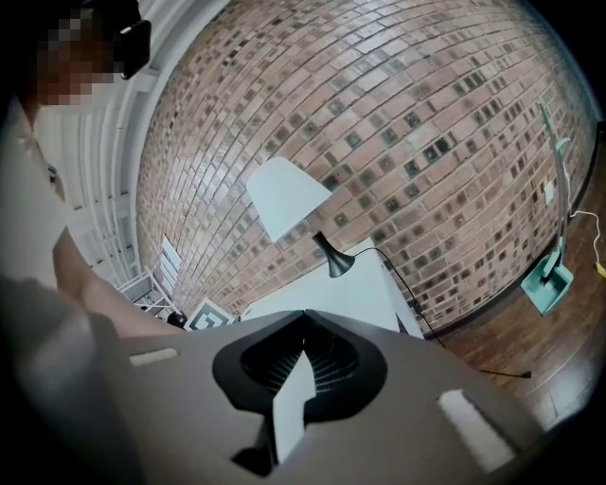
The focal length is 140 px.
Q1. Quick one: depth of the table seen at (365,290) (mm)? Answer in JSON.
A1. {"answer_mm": 273}

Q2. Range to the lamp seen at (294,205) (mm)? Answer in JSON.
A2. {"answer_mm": 305}

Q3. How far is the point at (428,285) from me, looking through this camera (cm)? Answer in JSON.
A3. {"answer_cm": 45.6}

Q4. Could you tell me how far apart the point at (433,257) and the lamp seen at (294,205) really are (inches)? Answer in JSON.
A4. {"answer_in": 20.9}

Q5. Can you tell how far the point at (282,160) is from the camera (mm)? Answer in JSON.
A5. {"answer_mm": 331}

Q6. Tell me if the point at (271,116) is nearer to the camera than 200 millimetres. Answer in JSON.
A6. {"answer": false}

